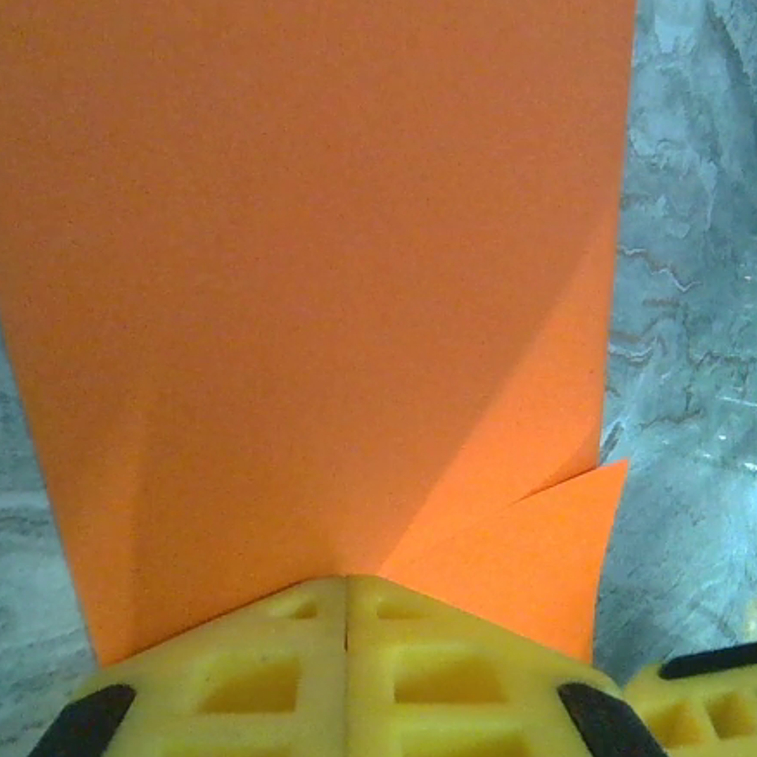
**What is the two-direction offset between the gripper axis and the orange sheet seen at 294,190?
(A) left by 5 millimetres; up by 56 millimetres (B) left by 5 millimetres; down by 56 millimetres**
(A)

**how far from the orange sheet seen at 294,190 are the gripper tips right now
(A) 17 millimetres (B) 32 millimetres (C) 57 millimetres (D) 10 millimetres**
(C)

